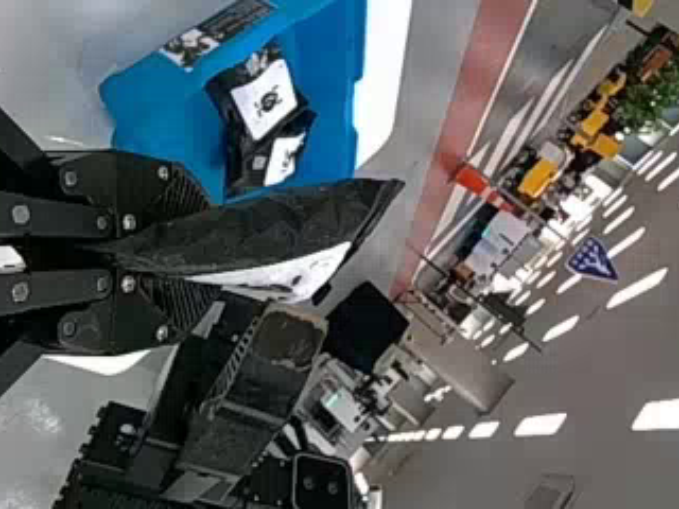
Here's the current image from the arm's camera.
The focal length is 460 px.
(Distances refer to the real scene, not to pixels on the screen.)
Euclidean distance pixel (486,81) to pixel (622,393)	3.00 meters.
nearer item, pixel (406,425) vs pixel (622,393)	Pixel (622,393).
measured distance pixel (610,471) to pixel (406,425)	4.37 meters.
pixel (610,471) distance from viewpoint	3.33 meters.
